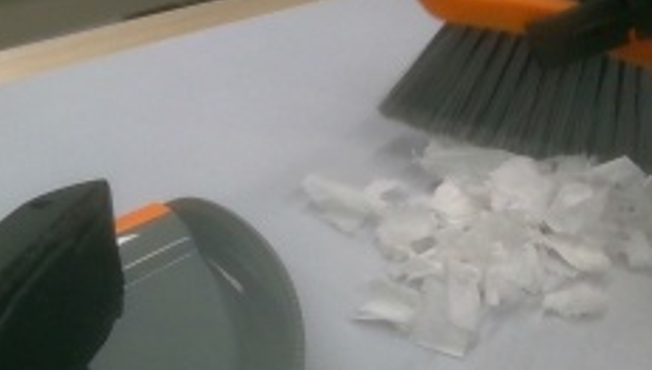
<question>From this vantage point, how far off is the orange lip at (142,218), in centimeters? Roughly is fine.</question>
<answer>26 cm.</answer>
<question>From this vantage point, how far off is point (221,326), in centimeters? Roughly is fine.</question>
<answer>22 cm.</answer>
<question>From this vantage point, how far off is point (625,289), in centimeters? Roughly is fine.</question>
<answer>25 cm.</answer>
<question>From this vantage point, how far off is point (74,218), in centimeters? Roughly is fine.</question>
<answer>8 cm.</answer>
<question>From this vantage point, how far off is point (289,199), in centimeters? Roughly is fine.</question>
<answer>29 cm.</answer>
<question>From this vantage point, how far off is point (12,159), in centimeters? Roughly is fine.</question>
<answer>31 cm.</answer>
